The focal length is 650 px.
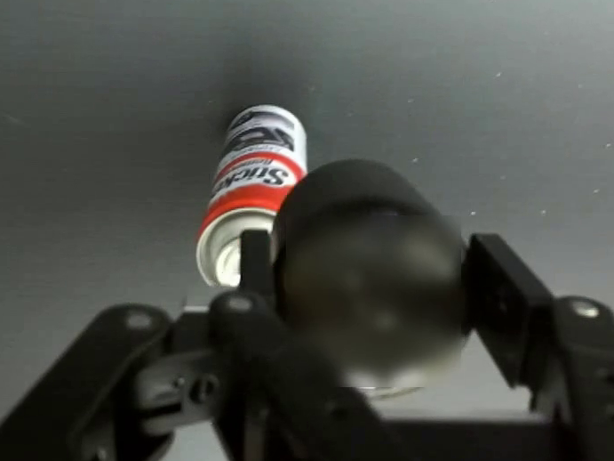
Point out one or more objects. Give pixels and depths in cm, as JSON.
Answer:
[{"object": "lid", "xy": [358, 187], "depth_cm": 16.7}]

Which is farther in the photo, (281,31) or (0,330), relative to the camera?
(0,330)

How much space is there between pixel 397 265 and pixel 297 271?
0.92 inches

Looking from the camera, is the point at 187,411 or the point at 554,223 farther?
the point at 554,223

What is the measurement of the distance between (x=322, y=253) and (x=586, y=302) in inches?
2.21

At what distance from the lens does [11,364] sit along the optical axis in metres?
0.511

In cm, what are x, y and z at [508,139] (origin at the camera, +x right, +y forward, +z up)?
(12.7, 42.3, 5.8)

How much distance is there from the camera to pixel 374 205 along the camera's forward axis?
15.9 centimetres

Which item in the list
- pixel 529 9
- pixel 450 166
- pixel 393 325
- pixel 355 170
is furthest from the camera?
pixel 450 166

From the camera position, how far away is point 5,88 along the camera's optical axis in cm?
39.8

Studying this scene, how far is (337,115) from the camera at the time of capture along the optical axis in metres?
0.412

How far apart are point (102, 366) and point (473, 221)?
380 mm

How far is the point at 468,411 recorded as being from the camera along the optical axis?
1.754ft

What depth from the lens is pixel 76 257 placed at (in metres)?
0.462

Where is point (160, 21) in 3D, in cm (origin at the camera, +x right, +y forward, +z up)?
(-8.8, 38.1, 12.5)

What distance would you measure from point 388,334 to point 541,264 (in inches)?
13.65

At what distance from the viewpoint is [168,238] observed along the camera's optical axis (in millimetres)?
455

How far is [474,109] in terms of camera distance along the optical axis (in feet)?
1.353
